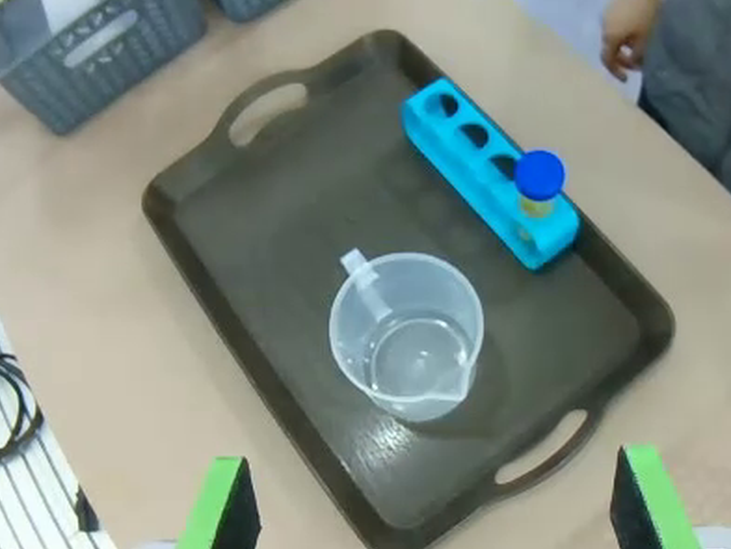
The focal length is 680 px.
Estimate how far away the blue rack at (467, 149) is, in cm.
55.3
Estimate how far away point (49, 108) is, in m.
0.586
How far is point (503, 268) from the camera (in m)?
0.540
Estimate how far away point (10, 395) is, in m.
0.673
